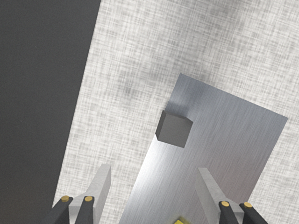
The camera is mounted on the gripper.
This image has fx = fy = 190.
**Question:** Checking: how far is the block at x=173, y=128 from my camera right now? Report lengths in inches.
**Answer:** Maybe 10.7 inches.

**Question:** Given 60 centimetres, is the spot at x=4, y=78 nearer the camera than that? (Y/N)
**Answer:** N.

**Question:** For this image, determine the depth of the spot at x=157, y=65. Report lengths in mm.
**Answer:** The depth is 297 millimetres.

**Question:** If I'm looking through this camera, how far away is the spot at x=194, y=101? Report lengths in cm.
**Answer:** Depth: 30.9 centimetres.

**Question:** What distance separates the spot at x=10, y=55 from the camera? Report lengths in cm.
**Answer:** Close to 85.2 centimetres.

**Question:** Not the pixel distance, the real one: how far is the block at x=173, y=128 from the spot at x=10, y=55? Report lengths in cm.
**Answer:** Around 92.6 centimetres, point to point.

